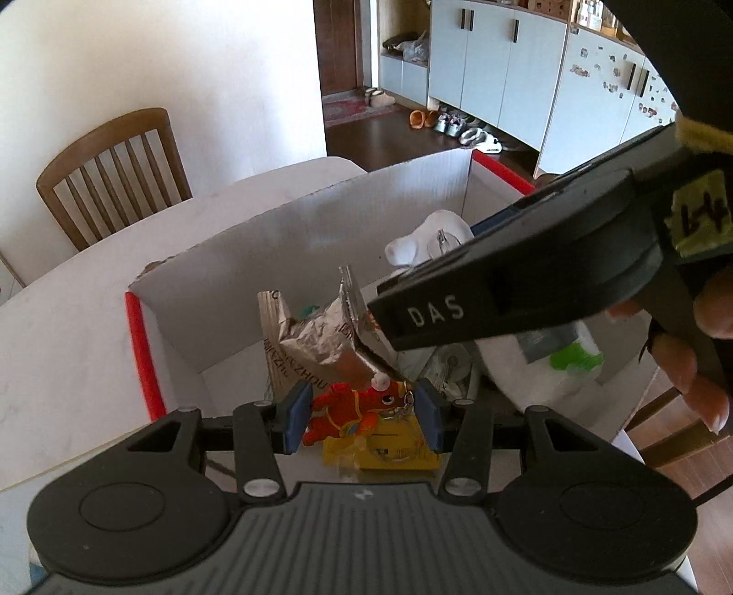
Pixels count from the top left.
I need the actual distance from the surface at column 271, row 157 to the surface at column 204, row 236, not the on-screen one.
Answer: 91.3 centimeters.
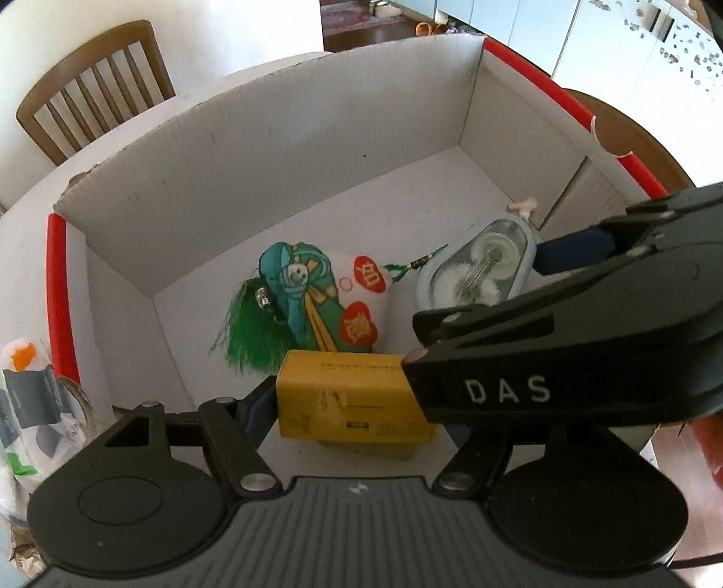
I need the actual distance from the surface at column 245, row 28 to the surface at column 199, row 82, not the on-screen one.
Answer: 23.2 centimeters.
